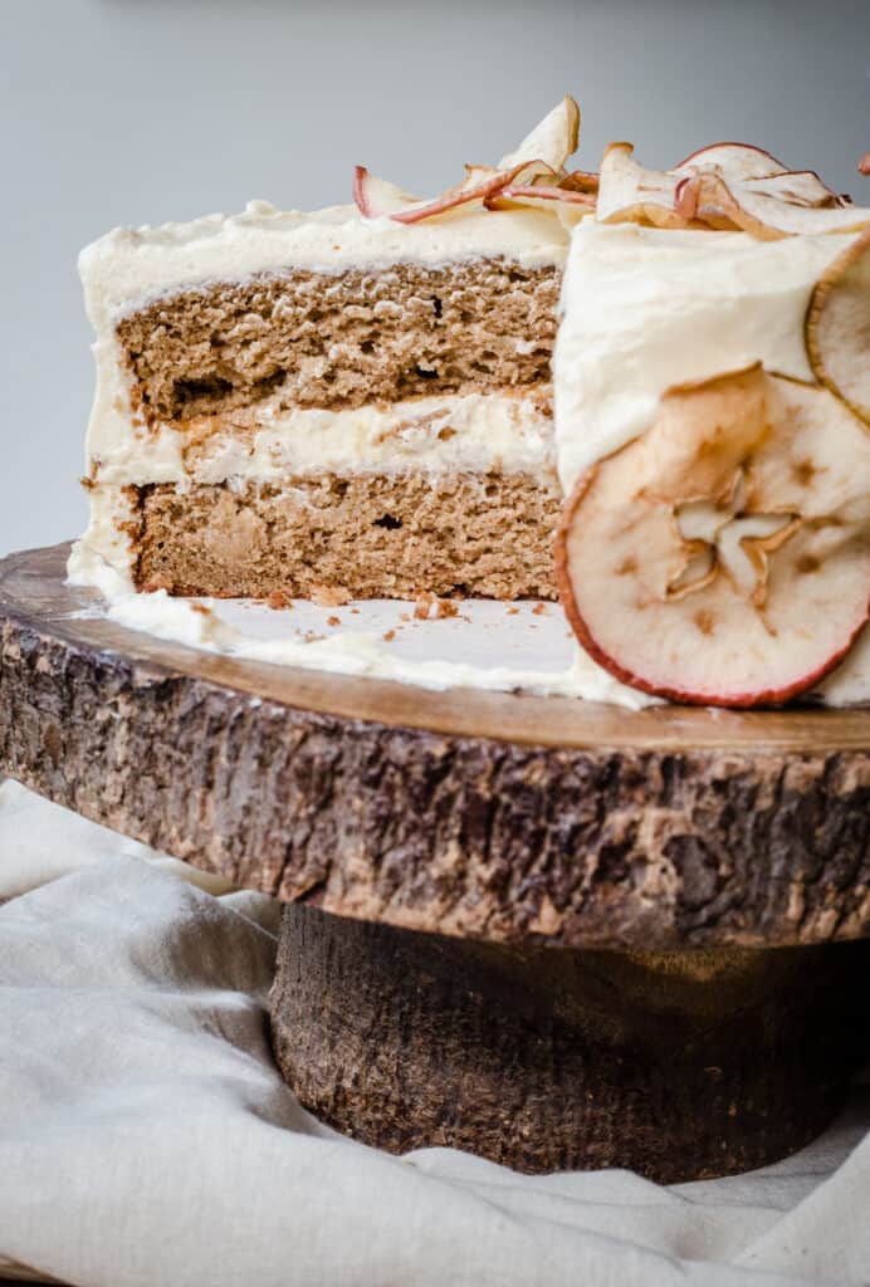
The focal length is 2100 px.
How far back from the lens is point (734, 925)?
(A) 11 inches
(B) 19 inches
(A) 11 inches
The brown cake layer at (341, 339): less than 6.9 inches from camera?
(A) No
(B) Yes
(A) No
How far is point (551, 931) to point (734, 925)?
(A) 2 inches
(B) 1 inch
(B) 1 inch
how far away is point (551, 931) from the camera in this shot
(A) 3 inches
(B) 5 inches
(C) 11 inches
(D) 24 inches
(C) 11 inches
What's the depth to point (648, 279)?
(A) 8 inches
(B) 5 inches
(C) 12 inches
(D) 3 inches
(C) 12 inches
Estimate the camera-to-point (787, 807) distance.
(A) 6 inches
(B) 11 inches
(B) 11 inches
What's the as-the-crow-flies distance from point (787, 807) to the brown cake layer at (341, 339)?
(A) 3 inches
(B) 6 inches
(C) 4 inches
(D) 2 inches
(B) 6 inches
